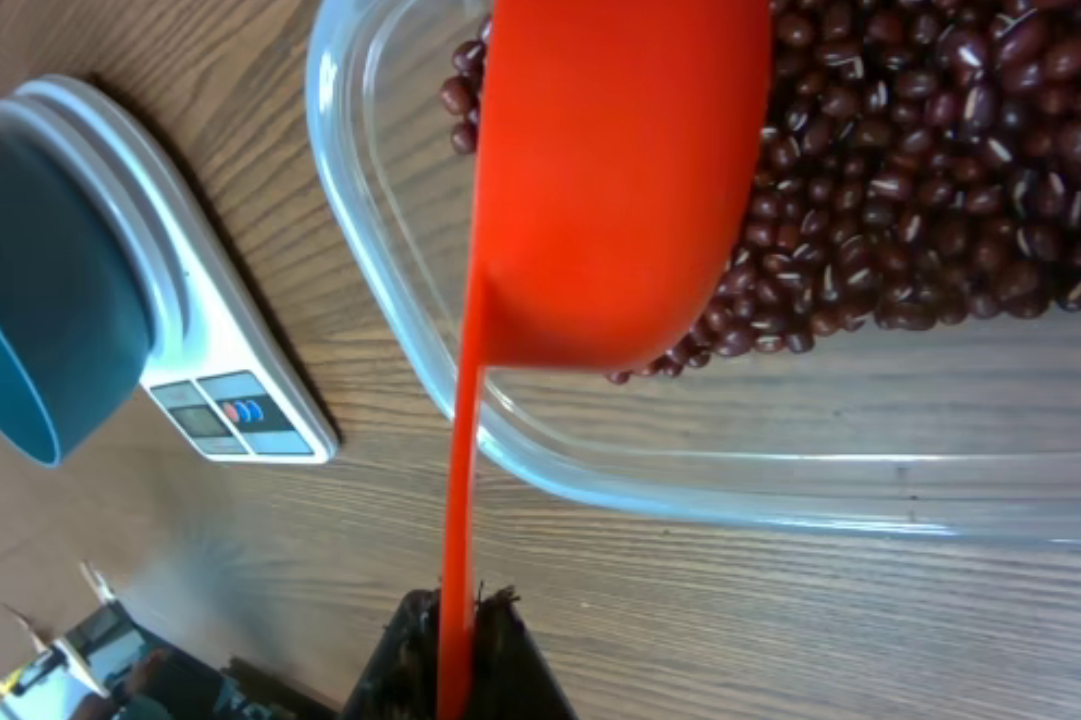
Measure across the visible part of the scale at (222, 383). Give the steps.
True size ≈ 21.4 cm
Edge pixels: (42, 78), (269, 461)
Apparent size = √((269 − 42)² + (461 − 78)²) = 445 px
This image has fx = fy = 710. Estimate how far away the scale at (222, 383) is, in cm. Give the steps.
Distance = focal length × true size ÷ apparent size = 710 × 21.4 ÷ 445 = 34.1 cm
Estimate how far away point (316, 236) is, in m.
0.288
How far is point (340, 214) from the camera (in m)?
0.150
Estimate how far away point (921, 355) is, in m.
0.167
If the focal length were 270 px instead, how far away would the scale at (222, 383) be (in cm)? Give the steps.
Distance = focal length × true size ÷ apparent size = 270 × 21.4 ÷ 445 = 13.0 cm
